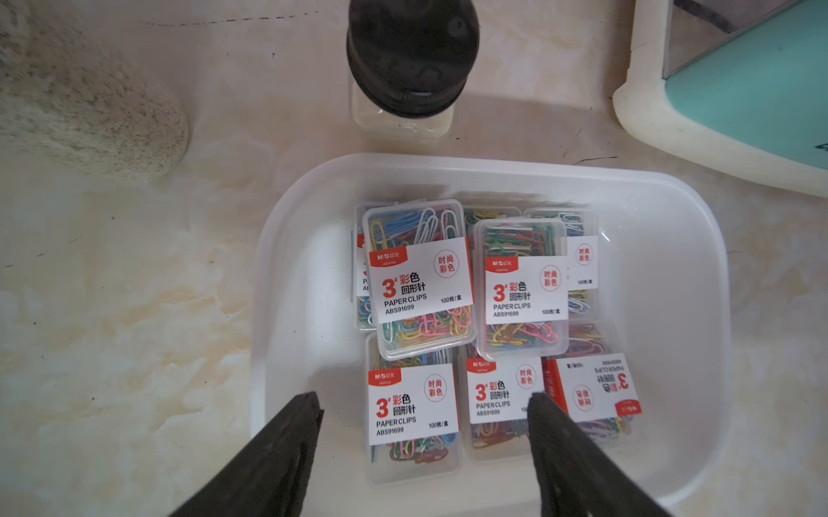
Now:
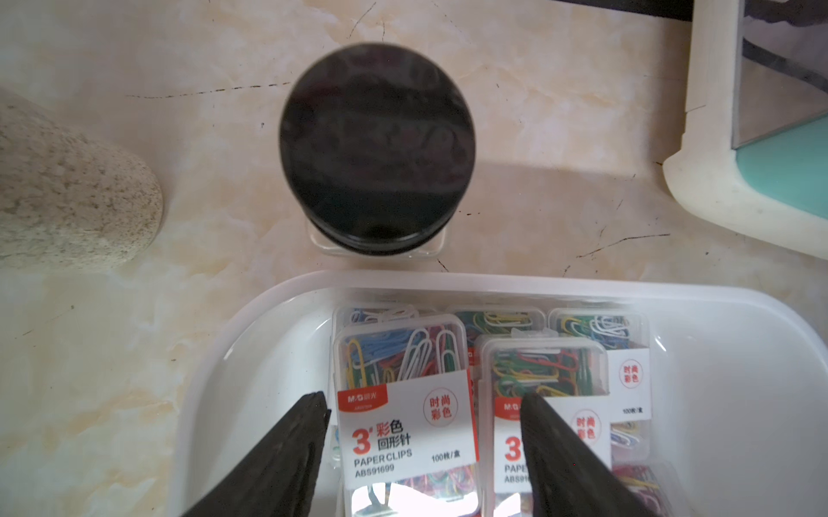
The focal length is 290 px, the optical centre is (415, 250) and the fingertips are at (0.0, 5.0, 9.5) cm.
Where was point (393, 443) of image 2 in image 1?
[412, 289]
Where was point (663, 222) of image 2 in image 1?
[613, 147]
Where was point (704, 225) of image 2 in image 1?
[643, 148]
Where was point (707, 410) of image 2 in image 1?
[639, 287]
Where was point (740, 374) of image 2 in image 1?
[661, 252]
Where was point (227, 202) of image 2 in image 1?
[245, 125]
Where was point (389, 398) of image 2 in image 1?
[408, 257]
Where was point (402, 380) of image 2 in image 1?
[417, 244]
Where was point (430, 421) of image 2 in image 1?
[439, 274]
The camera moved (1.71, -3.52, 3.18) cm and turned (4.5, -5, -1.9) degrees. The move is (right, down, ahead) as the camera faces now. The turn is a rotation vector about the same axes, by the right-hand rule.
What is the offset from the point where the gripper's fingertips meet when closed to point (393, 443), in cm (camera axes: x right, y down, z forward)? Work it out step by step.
In image 1: (412, 289)
Lens distortion: small
Corrected for the turn = (412, 289) rotated by (-4.5, 5, 1.9) degrees = (436, 313)
Shift in y = 313 − 443 = -130 px
Pixels from centre = 313 − 250 = 63 px
Depth = (focal length × move down − pixels from centre × move ahead) / shift = (290 × (-3.52) − 63 × 3.18) / (-130) = (-1020.8 − 200.34) / (-130) = -1221.14 / (-130) = 9.4 cm
Right of the camera ≈ -0.7 cm
Down from the camera ≈ 5.9 cm
From the fingertips = (right, down, depth) − fingertips = (-0.7, 5.9, 9.4) − (0.0, 5.0, 9.5) = (-0.7, 0.9, -0.1) cm
Between the fingers? yes
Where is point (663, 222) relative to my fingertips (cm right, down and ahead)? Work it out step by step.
In image 1: (613, 147)
Lens distortion: small, but non-square pixels can throw off triangulation
Depth by eye ≈ 17.2 cm
Right of the camera ≈ 14.8 cm
Down from the camera ≈ -1.5 cm
From the fingertips = (right, down, depth) − fingertips = (14.8, -1.5, 17.2) − (0.0, 5.0, 9.5) = (14.8, -6.5, 7.7) cm
Between the fingers? no
